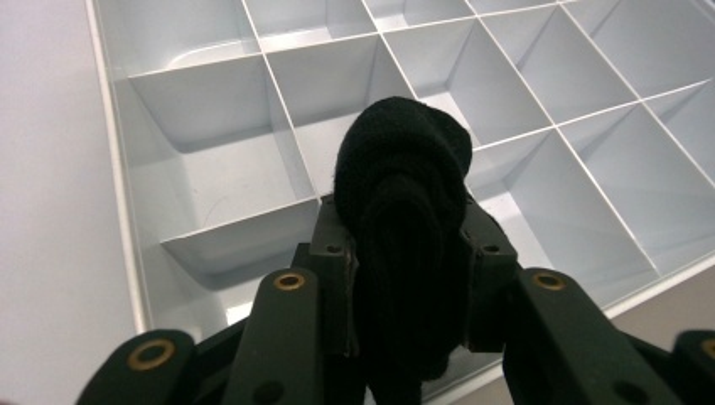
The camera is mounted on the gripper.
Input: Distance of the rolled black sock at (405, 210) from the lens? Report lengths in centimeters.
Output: ~7.8 cm.
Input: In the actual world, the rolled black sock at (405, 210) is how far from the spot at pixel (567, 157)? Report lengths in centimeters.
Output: ~13.6 cm.
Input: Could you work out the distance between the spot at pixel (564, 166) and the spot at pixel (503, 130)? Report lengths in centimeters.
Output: ~4.4 cm.
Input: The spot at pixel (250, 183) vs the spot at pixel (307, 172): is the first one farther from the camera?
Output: Yes.
